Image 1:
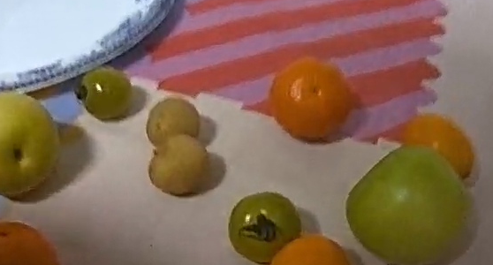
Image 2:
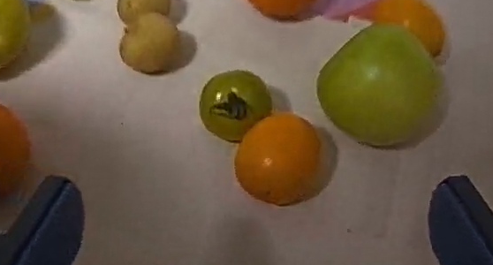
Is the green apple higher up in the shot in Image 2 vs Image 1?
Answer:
yes
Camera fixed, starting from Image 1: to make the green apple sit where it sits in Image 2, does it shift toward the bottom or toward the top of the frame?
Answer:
toward the top
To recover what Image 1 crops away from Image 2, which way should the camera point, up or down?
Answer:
down
